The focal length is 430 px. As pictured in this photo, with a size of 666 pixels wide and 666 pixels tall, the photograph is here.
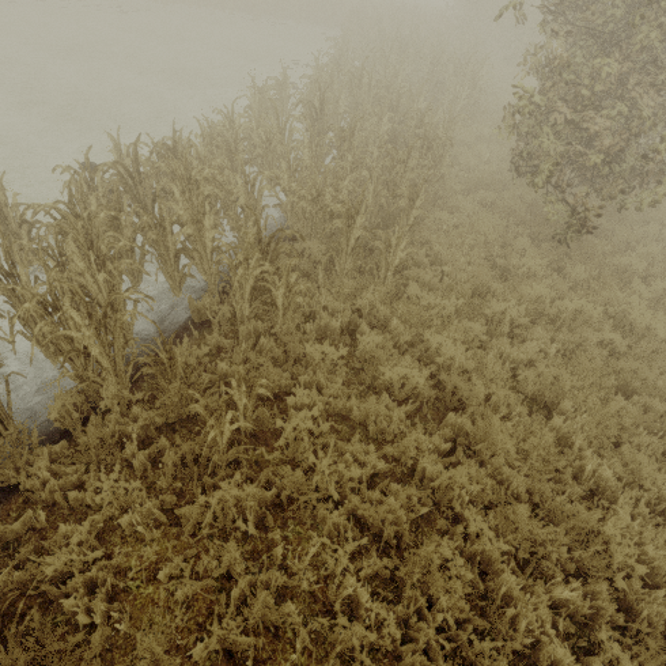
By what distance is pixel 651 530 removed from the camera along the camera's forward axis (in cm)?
464

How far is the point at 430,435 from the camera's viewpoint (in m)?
5.36

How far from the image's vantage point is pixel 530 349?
6.49m

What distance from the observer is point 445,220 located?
8868 millimetres

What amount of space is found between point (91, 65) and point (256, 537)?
19375 mm

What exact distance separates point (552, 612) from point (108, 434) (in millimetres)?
4760

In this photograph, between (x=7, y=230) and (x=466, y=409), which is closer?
(x=466, y=409)

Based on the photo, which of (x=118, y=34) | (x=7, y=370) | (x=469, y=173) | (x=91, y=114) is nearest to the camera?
(x=7, y=370)

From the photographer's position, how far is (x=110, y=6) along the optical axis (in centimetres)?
2393

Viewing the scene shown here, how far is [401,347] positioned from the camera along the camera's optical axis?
6.26 metres

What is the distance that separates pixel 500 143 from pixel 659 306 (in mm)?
6817

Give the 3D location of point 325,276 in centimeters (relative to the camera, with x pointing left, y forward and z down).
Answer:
(14, 725, -96)

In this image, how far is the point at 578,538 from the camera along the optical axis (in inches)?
182

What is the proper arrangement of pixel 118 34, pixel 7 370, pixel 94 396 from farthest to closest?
pixel 118 34 > pixel 7 370 > pixel 94 396

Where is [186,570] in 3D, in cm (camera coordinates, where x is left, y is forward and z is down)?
(126, 379, 202)

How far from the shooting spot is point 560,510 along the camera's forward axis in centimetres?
475

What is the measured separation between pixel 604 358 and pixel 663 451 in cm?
155

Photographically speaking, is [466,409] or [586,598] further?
[466,409]

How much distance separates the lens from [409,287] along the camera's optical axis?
6.86 meters

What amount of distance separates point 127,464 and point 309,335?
282 centimetres

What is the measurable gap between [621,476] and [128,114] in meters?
15.4

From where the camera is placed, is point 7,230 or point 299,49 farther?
point 299,49

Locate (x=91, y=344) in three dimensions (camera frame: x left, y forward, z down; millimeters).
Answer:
(2576, 4535, 115)
